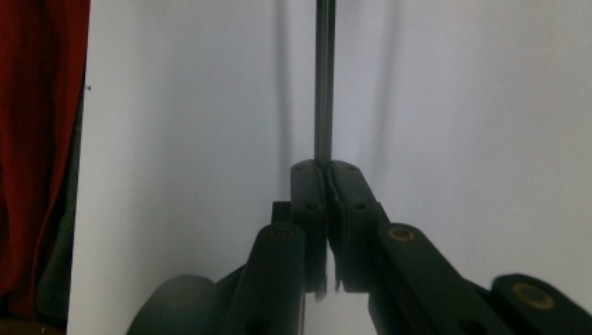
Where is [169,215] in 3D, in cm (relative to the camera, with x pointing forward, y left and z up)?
(15.2, 6.3, -2.5)

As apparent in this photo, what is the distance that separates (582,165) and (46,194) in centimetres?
31.2

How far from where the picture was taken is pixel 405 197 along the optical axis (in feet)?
0.491

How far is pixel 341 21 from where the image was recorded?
145 mm

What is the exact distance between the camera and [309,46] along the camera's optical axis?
146 mm

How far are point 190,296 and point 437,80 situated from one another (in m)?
0.143

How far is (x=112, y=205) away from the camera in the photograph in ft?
0.498

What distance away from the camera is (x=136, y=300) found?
155 millimetres

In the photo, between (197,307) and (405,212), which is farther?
(405,212)

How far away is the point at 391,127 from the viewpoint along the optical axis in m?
0.148

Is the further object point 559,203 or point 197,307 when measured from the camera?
point 559,203

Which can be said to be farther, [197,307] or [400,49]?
[400,49]

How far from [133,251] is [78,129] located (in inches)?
3.95

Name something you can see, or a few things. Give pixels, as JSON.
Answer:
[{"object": "pen", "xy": [321, 84]}]

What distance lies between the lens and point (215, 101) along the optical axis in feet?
0.487

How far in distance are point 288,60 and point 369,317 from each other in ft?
0.441

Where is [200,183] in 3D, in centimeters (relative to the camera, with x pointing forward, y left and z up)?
(15.1, 4.7, -0.8)

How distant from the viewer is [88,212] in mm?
152
